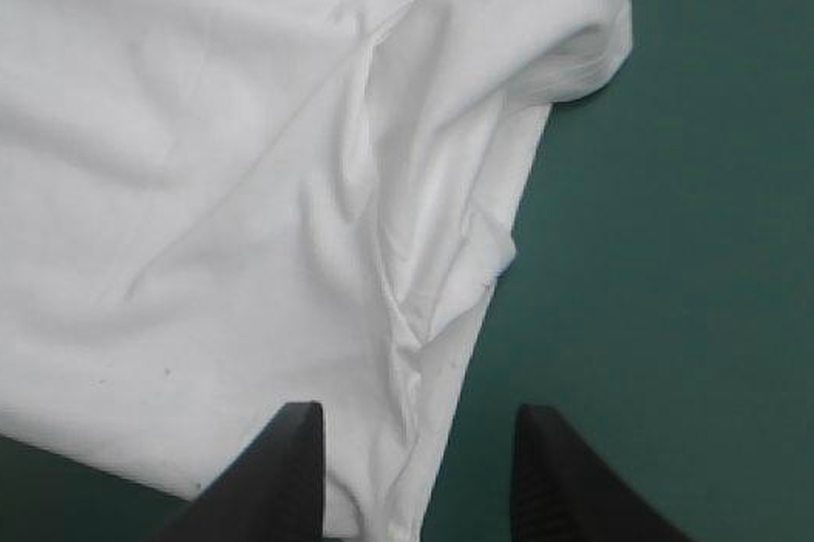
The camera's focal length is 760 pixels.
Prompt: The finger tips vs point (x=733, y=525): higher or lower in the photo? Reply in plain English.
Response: The finger tips are higher in the photo.

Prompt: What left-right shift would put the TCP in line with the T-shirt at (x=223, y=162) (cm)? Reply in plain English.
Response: In the left-right direction, the T-shirt at (x=223, y=162) is displaced from the claw by 8.5 cm left.

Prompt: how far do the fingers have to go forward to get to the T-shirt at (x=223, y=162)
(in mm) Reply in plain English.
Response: Only counting the approach direction, the T-shirt at (x=223, y=162) is forward of the fingertip plane by 231 mm.

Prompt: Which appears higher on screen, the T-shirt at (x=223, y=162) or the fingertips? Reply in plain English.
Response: The T-shirt at (x=223, y=162) is higher in the photo.

